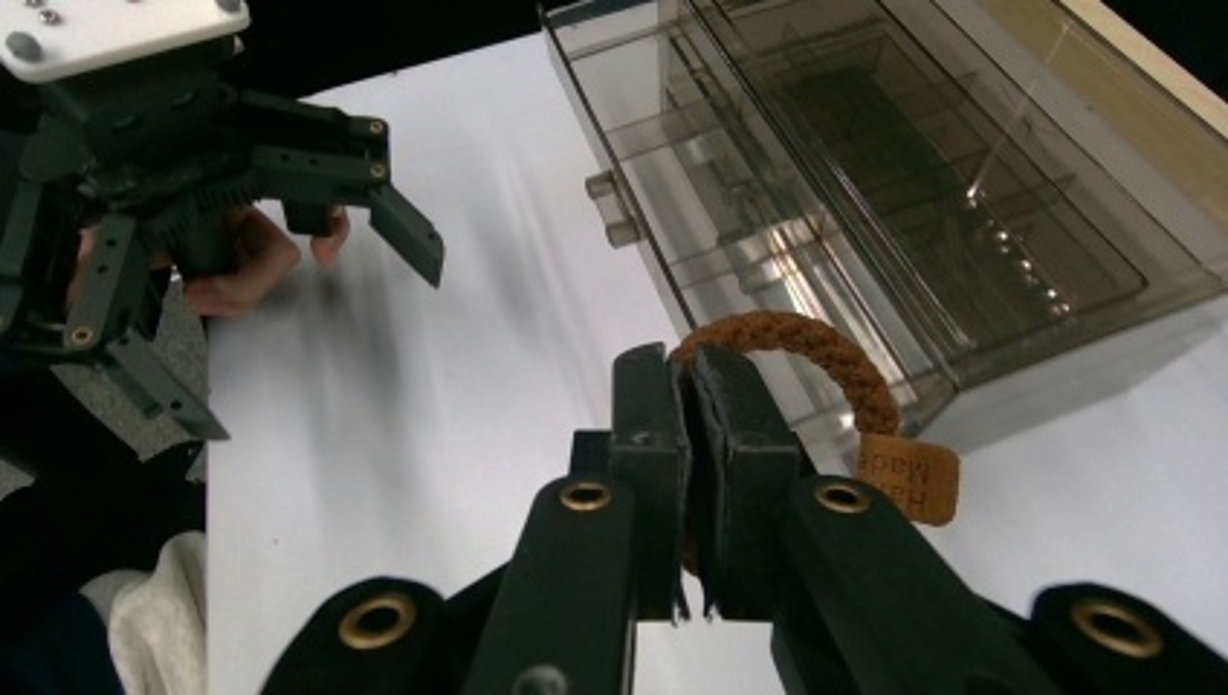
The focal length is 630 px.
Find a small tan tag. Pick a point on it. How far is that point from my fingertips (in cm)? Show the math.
Where the fingertips would meet: at (662, 384), depth ≈ 11.2 cm
Small tan tag: at (905, 467), depth ≈ 8.6 cm
Ahead = object depth - fingertip depth = 8.6 - 11.2 = -2.6 cm
Right of the fingertips ≈ 3.1 cm
Down from the fingertips ≈ 1.0 cm
Straight-line distance = sqrt(ahead^2 + right^2 + down^2) = sqrt((-2.6)^2 + 3.1^2 + 1.0^2) = 4.2 cm
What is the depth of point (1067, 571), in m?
0.24
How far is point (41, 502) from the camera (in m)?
0.42
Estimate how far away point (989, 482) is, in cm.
26.4
